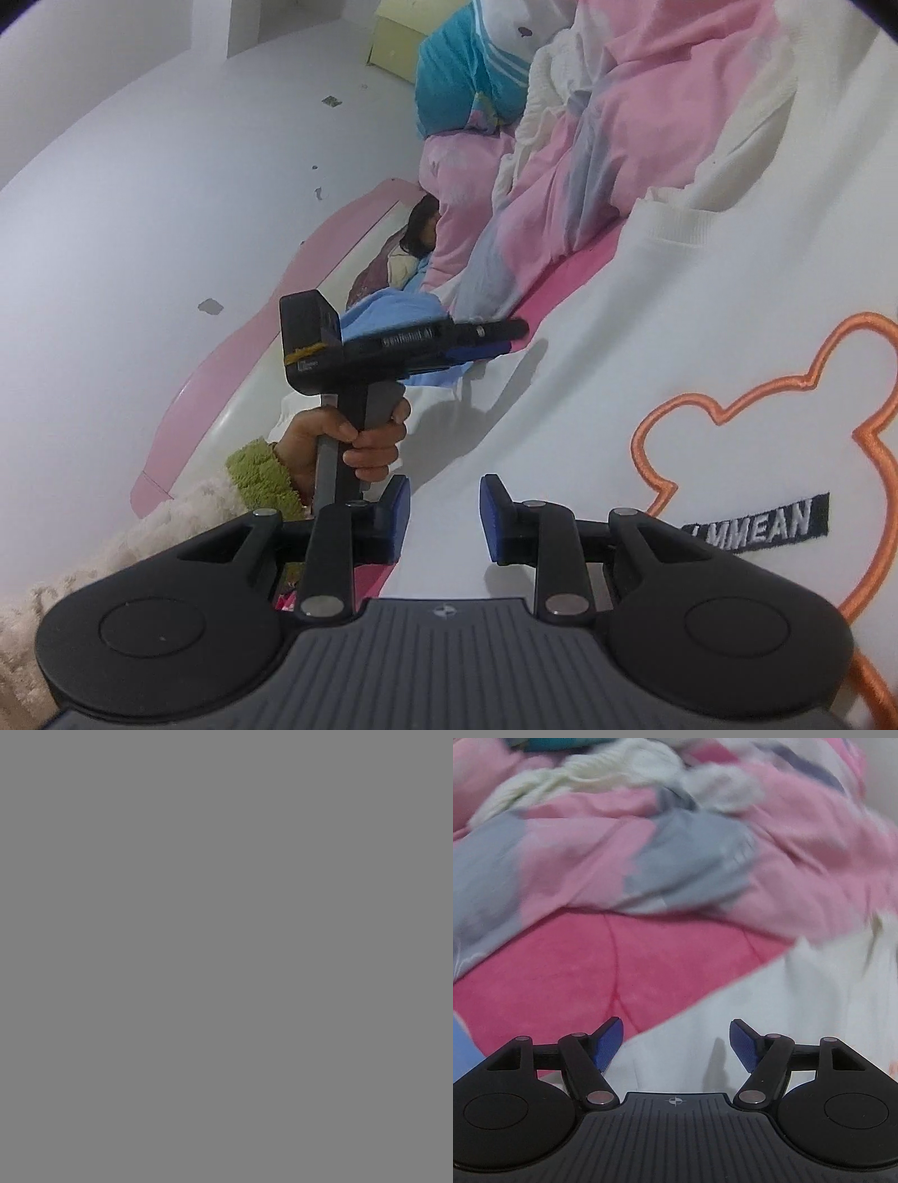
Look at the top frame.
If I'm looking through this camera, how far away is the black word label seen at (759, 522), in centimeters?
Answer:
7.7 cm.
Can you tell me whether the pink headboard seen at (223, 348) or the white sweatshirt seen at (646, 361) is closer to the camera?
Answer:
The white sweatshirt.
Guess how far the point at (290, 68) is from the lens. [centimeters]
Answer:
162.4 cm.
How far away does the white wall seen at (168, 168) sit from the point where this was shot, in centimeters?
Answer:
127.5 cm.
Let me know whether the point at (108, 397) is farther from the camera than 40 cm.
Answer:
Yes.
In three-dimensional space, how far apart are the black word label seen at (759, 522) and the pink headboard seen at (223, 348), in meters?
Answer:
1.321 m.
